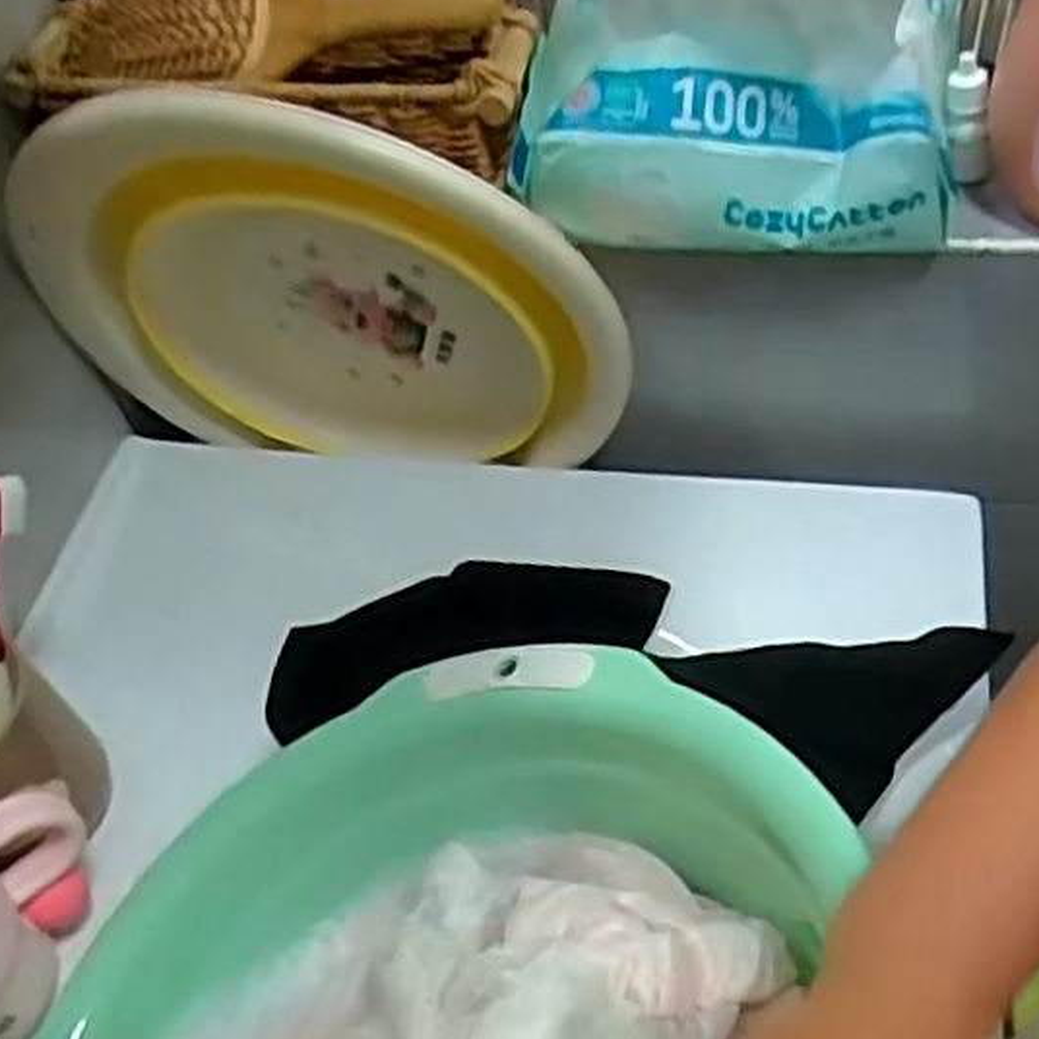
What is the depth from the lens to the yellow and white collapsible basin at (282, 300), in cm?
58.3
